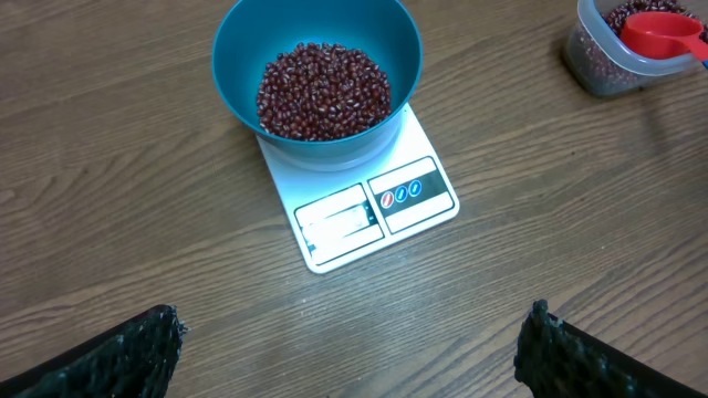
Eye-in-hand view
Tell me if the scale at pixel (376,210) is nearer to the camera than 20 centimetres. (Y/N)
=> N.
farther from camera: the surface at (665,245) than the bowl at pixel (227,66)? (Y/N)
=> Y.
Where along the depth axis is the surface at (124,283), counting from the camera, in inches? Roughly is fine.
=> 13 inches.
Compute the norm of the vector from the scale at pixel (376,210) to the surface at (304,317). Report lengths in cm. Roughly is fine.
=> 11 centimetres.
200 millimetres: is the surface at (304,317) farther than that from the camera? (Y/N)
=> Y.
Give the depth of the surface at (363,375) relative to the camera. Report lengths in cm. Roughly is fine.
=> 30 centimetres.
